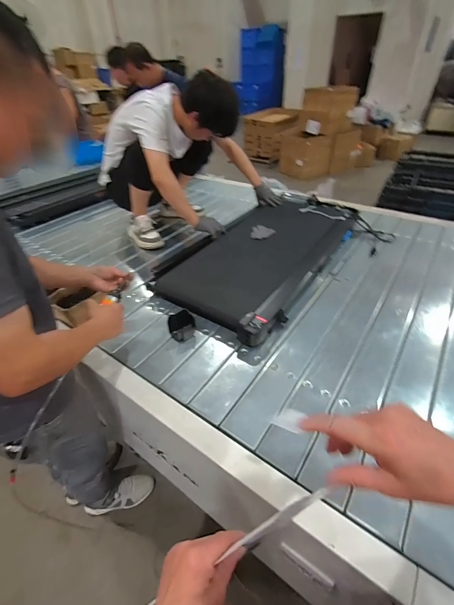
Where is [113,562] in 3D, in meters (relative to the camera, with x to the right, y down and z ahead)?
(-0.410, 0.943, 1.072)

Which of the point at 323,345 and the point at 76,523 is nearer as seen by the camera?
the point at 323,345

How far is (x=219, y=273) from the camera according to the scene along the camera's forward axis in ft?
3.990

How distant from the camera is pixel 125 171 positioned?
4.574 ft

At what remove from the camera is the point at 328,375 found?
812mm

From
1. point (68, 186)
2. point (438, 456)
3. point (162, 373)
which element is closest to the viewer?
point (438, 456)

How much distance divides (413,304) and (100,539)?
146.0 cm

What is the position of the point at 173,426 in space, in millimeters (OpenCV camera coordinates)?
(-129, 297, 712)

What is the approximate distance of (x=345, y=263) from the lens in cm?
128.3

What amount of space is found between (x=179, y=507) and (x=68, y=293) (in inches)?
39.30

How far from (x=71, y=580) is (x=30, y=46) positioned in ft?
5.018

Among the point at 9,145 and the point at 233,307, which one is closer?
the point at 9,145

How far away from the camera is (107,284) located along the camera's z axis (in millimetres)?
907

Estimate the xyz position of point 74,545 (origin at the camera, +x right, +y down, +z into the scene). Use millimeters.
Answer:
(-576, 918, 1117)

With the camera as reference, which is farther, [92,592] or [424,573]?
[92,592]

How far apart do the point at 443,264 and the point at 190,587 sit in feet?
4.746

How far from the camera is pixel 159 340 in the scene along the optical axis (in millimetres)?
949

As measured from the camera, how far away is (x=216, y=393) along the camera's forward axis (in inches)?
30.76

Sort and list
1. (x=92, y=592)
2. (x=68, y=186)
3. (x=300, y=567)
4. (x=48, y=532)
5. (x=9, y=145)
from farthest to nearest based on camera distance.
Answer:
1. (x=68, y=186)
2. (x=48, y=532)
3. (x=92, y=592)
4. (x=300, y=567)
5. (x=9, y=145)

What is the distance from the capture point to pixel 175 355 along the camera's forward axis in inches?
35.34

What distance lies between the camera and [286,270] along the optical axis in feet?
3.912

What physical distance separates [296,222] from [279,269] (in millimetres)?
347

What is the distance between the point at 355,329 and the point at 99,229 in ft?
4.732
